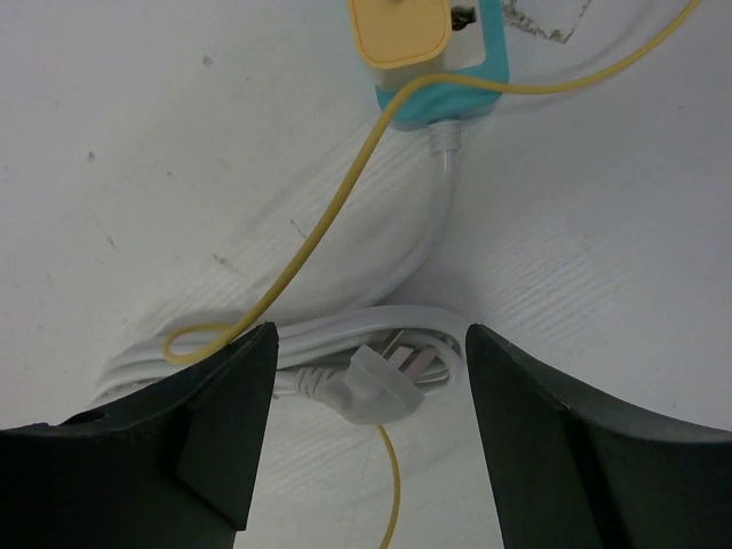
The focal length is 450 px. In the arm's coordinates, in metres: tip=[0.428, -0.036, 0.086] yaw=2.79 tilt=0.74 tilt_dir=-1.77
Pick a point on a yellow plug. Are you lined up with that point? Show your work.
Yellow plug: at (403, 34)
Going straight down, the gripper lands at: (386, 308)
Gap right in the picture ≈ 0.010 m
Gap up in the picture ≈ 0.092 m
Picture right, in the arm's axes = (cos(yaw), sin(yaw)) = (cos(2.79), sin(2.79)) = (-0.939, 0.344)
Picture up, in the arm's axes = (-sin(yaw), cos(yaw)) = (-0.344, -0.939)
Move = gap right × picture right + gap up × picture up = 0.010 × (-0.939, 0.344) + 0.092 × (-0.344, -0.939) = (-0.041, -0.083) m
Goal = tip + move = (0.428, -0.036) + (-0.041, -0.083) = (0.387, -0.119) m
Distance to move = √((-0.041)² + (-0.083)²) = 0.093 m
Lined up (within 0.02 m)? 0.093 ≥ 0.02, so no
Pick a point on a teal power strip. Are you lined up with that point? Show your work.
Teal power strip: at (440, 102)
Going straight down, the gripper lands at: (386, 308)
Gap right in the picture ≈ 0.022 m
Gap up in the picture ≈ 0.083 m
Picture right, in the arm's axes = (cos(yaw), sin(yaw)) = (cos(2.79), sin(2.79)) = (-0.939, 0.344)
Picture up, in the arm's axes = (-sin(yaw), cos(yaw)) = (-0.344, -0.939)
Move = gap right × picture right + gap up × picture up = 0.022 × (-0.939, 0.344) + 0.083 × (-0.344, -0.939) = (-0.049, -0.070) m
Goal = tip + move = (0.428, -0.036) + (-0.049, -0.070) = (0.379, -0.106) m
Distance to move = √((-0.049)² + (-0.070)²) = 0.085 m
Lined up (within 0.02 m)? 0.085 ≥ 0.02, so no
